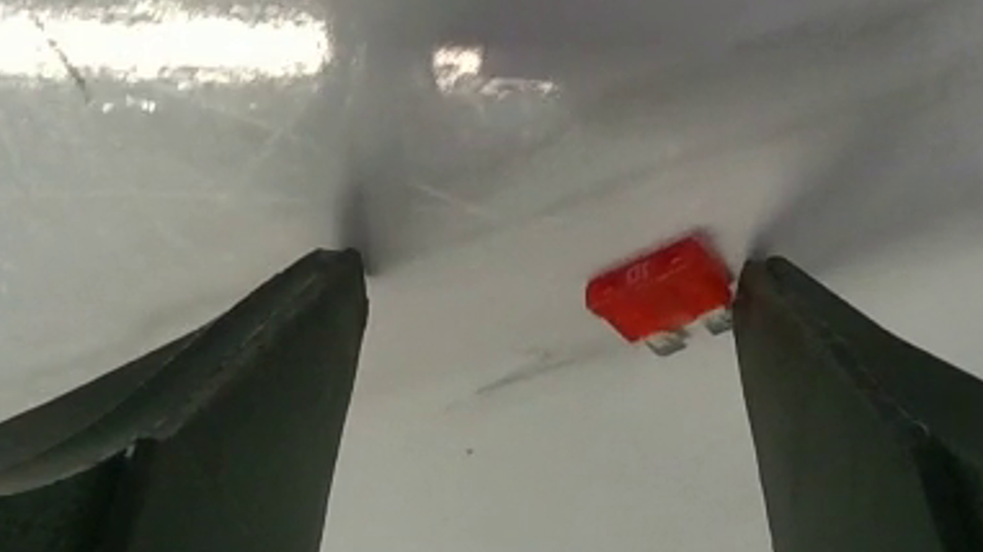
| distance, fingertips to the red fuse | 2.1 centimetres |
